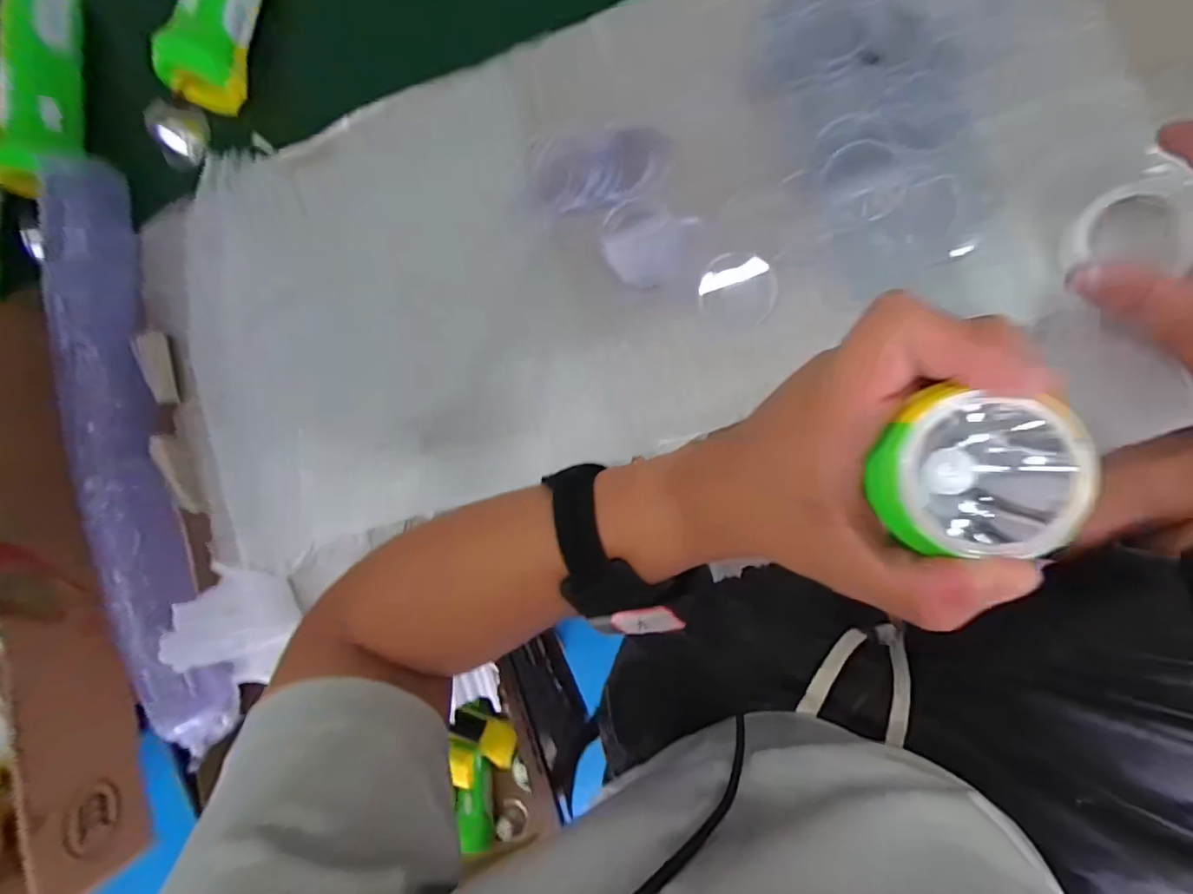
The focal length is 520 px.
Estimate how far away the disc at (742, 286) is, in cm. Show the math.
Opposite edges: (697, 290), (778, 290)
Real span ~ 4.7 cm
Span in pixels = 778 - 697 = 81 px
Distance = focal length * real span / span in pixels = 520 * 4.7 / 81 = 30.2 cm
